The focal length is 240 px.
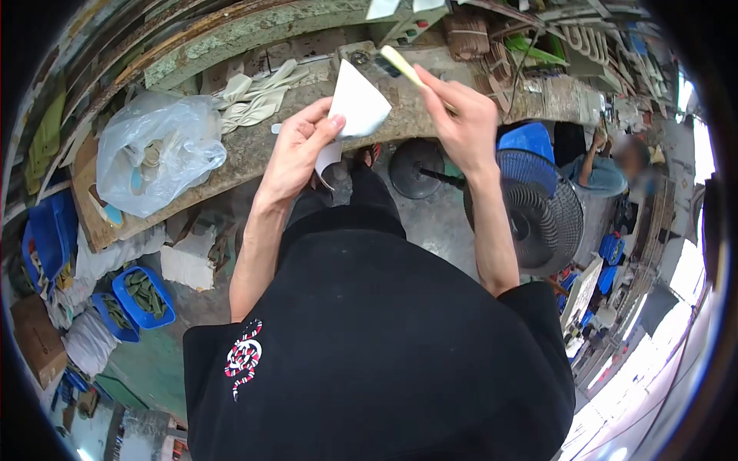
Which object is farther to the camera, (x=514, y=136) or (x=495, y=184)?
(x=514, y=136)

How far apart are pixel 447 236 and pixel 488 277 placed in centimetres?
145.3

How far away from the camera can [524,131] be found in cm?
115.8

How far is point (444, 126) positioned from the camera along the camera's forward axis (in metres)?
0.237

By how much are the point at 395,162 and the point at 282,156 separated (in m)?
1.276

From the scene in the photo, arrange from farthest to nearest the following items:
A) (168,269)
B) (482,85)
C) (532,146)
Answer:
(532,146)
(168,269)
(482,85)

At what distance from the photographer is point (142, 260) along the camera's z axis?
1199 mm

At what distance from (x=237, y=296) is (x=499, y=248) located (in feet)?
1.399

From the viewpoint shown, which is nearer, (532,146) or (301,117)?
(301,117)

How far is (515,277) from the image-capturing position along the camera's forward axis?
35.1cm

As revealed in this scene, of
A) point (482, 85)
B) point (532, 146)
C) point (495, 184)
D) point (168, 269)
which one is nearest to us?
point (495, 184)

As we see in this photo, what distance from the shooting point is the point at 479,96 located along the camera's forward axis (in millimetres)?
215

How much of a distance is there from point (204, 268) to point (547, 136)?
6.919 ft

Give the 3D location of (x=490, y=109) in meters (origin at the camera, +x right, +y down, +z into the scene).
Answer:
(0.150, -0.143, 0.217)

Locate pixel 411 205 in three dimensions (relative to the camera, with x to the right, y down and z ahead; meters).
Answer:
(0.339, -0.181, 1.556)

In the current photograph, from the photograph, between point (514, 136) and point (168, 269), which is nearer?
point (168, 269)

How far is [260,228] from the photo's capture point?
0.287 meters

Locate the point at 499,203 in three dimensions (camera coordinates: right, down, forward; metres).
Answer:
(0.192, -0.040, 0.286)

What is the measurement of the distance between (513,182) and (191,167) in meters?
0.851

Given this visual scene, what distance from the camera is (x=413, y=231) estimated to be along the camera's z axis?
162.8 cm

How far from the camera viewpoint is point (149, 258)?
123.3cm

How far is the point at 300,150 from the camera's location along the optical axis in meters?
0.239

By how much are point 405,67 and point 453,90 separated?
2.42 inches
